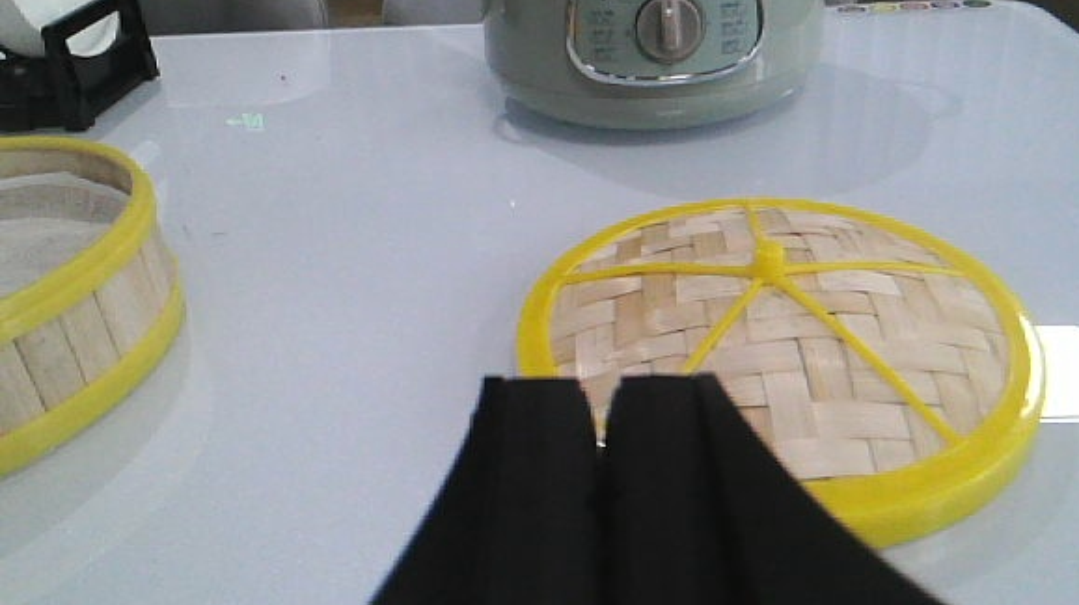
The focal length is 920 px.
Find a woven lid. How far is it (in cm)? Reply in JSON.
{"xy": [783, 328], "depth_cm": 36.3}
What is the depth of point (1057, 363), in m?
0.39
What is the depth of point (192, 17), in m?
0.99
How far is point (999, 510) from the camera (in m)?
0.32
